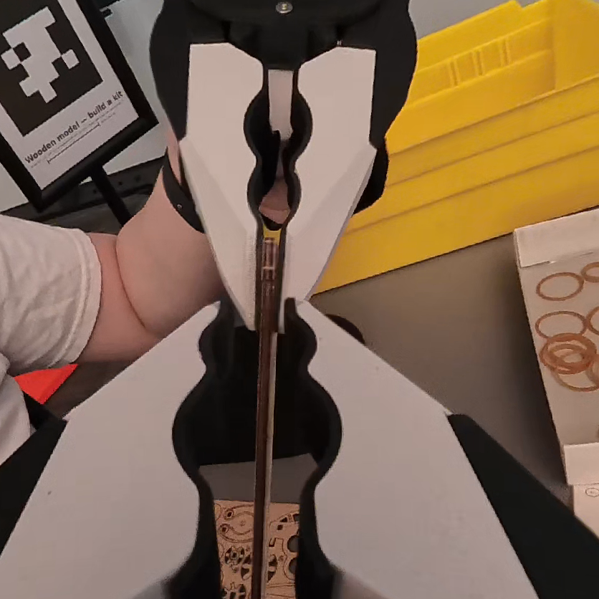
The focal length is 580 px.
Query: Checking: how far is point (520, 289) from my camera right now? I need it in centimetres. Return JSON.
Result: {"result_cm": 41.4}
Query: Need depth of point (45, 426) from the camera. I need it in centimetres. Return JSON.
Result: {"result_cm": 9.0}
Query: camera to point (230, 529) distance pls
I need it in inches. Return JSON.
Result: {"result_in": 13.2}
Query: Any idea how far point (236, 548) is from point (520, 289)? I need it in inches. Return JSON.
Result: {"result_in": 10.2}
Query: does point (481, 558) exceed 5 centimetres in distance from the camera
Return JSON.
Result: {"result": true}
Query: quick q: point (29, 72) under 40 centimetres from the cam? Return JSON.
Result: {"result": false}
